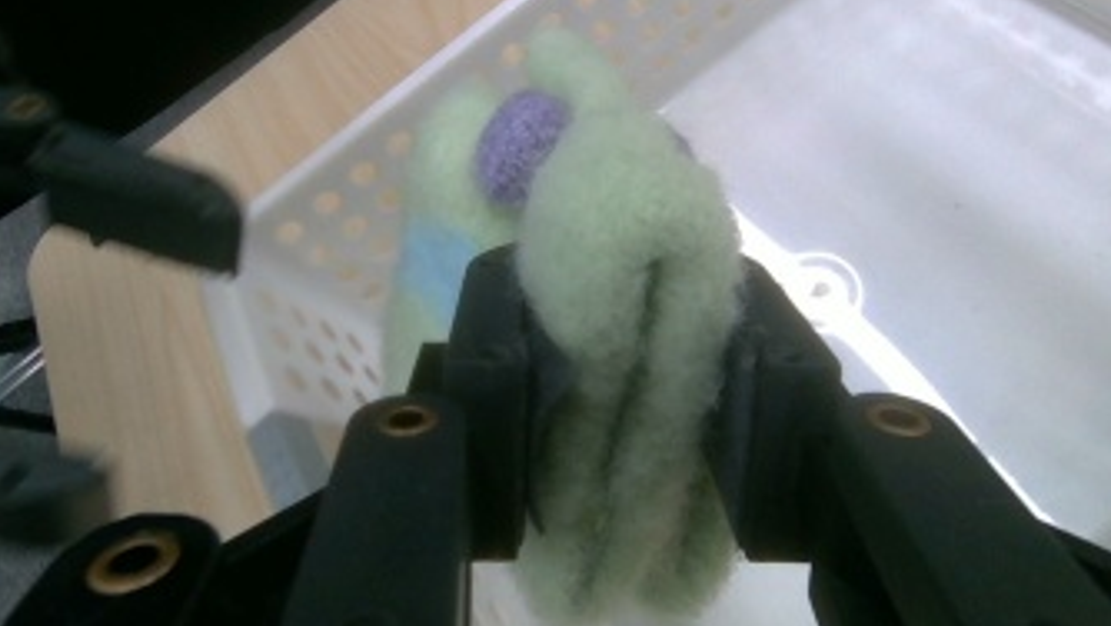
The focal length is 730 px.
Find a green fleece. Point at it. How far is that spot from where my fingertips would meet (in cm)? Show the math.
Where the fingertips would meet: pixel (598, 294), depth ≈ 11.2 cm
Green fleece: pixel (620, 354), depth ≈ 7.7 cm
Ahead = object depth − fingertip depth = 7.7 − 11.2 = -3.5 cm
Right of the fingertips ≈ 0.0 cm
Down from the fingertips ≈ 0.4 cm
Straight-line distance = √(ahead² + right² + down²) = √((-3.5)² + 0.0² + 0.4²) = 3.5 cm
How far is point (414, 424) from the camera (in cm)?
6.7
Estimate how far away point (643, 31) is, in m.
0.256
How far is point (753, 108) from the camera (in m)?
0.272
